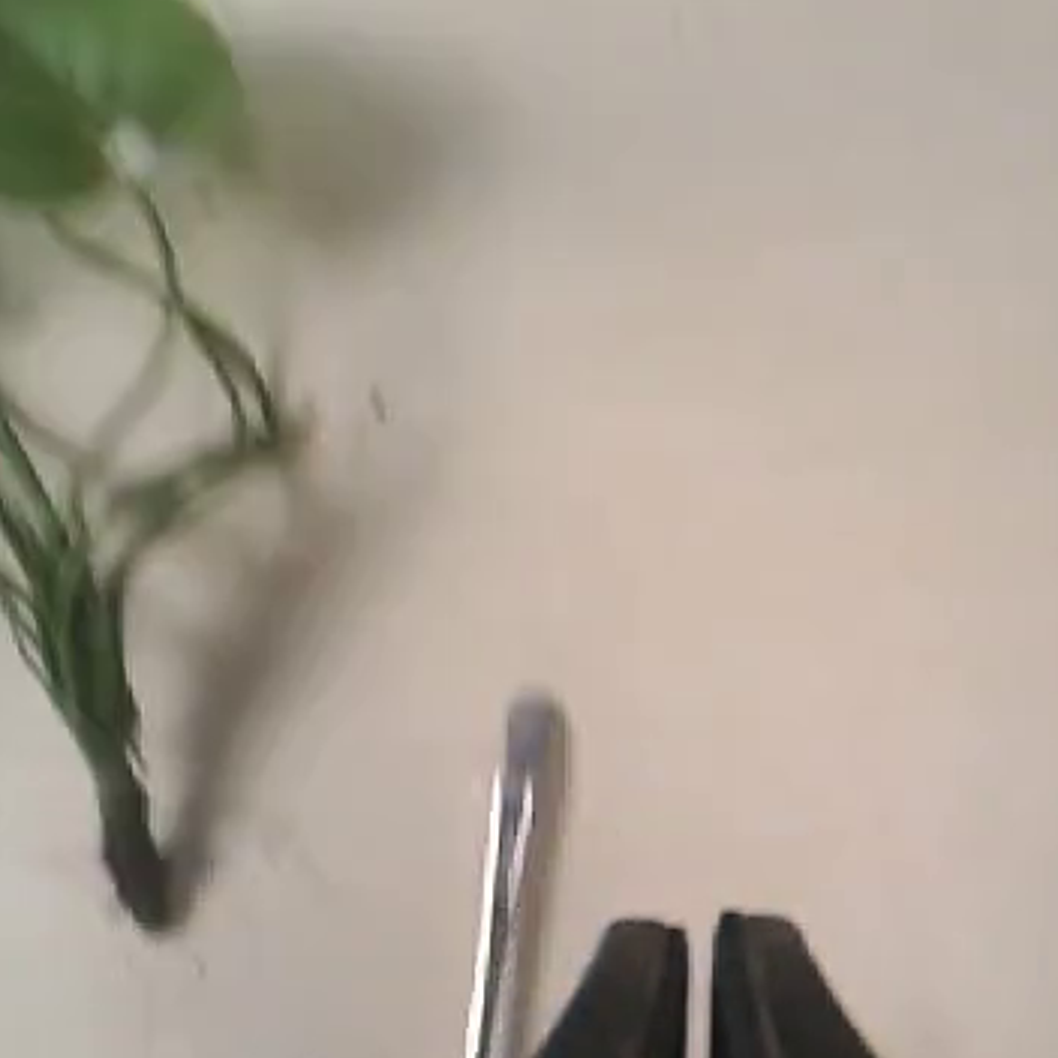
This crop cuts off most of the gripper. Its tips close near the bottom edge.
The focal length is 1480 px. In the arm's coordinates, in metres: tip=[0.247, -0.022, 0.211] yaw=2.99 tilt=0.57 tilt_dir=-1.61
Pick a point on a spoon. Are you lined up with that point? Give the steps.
Spoon: pixel (503, 918)
Where the gripper would land: (758, 975)
Error right in the image ≈ -0.060 m
Error up in the image ≈ 0.012 m
Image right, in the arm's axes = (cos(yaw), sin(yaw)) = (cos(2.99), sin(2.99)) = (-0.989, 0.151)
Image up, in the arm's axes = (-sin(yaw), cos(yaw)) = (-0.151, -0.989)
Move = error right × image right + error up × image up = -0.060 × (-0.989, 0.151) + 0.012 × (-0.151, -0.989) = (0.058, -0.021) m
New position = tip + move = (0.247, -0.022) + (0.058, -0.021) = (0.305, -0.043) m
Length of the move = √(0.058² + (-0.021)²) = 0.062 m
Lined up (within 0.02 m)? 0.062 ≥ 0.02, so no
